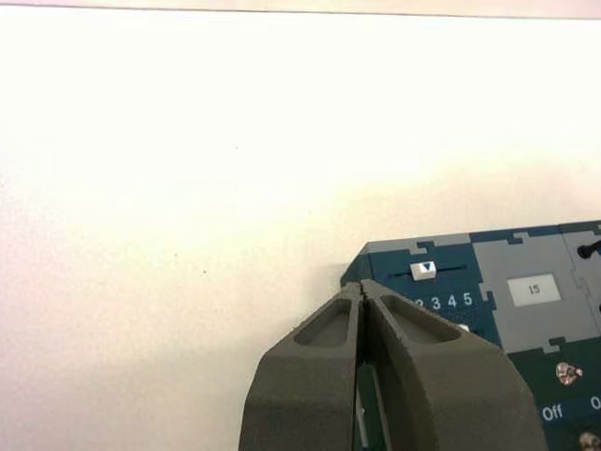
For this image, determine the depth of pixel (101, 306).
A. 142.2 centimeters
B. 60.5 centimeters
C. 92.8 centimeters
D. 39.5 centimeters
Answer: D. 39.5 centimeters
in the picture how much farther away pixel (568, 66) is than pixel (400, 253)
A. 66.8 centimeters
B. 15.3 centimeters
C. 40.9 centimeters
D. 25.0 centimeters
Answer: D. 25.0 centimeters
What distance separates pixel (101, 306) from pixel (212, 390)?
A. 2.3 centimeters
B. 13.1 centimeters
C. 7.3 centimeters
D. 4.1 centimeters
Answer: B. 13.1 centimeters
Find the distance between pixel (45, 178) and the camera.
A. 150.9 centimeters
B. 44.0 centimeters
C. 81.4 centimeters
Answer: B. 44.0 centimeters
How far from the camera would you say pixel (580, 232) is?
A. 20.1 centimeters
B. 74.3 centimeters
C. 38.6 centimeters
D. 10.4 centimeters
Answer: C. 38.6 centimeters
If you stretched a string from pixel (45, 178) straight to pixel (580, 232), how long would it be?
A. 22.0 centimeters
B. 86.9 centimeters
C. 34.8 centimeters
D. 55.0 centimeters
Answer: D. 55.0 centimeters
